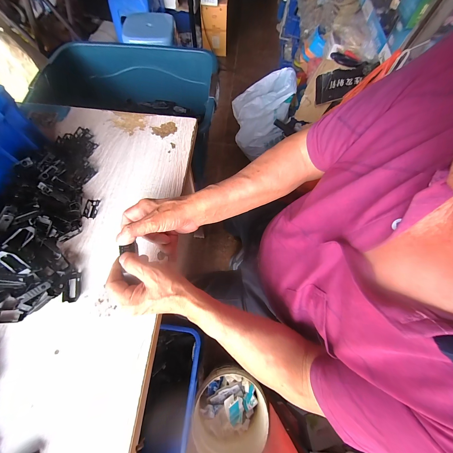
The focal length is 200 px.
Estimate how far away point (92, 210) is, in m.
0.386
